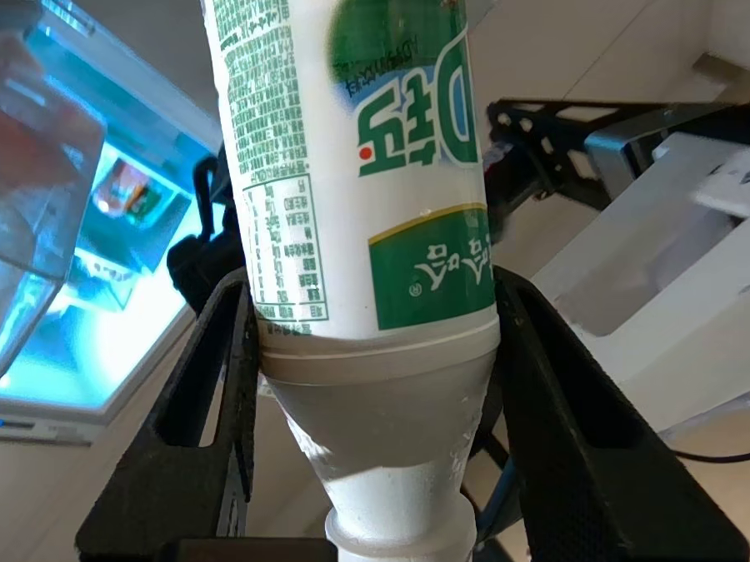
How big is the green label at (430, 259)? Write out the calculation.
True size ≈ 1.7 cm
Edge pixels: (424, 217), (441, 320)
Size in pixels = √((441 − 424)² + (320 − 217)²) = 104 px
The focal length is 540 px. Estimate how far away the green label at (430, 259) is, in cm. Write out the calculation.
Depth = focal length × true size ÷ size in pixels = 540 × 1.7 ÷ 104 = 8.8 cm
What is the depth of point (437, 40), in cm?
8.5
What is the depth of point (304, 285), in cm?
9.0
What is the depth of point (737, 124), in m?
0.436
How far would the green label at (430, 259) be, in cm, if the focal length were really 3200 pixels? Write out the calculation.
Depth = focal length × true size ÷ size in pixels = 3200 × 1.7 ÷ 104 = 52.3 cm
